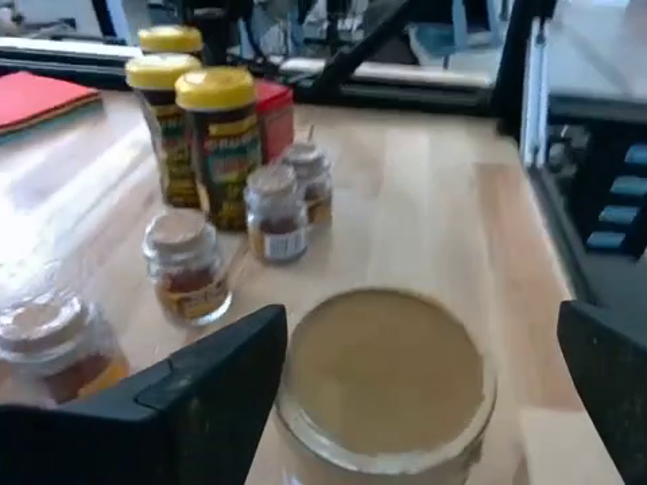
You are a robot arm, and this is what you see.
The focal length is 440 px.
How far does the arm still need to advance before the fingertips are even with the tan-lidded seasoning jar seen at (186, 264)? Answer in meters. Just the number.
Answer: 0.120
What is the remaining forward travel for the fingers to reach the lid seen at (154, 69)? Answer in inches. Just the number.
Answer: 8.2
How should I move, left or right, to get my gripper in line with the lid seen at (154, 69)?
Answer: left
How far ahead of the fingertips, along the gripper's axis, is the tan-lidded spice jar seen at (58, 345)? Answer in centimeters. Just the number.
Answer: 5.7
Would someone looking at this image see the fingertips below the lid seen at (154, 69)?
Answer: Yes.
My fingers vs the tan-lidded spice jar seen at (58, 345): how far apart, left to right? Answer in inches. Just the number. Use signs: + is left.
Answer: 5.7
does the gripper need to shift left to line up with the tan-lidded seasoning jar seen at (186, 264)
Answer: Yes.
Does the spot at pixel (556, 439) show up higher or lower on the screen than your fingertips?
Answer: Lower.
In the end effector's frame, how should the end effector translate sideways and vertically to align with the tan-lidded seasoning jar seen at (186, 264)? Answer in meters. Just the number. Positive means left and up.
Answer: [0.115, -0.034]
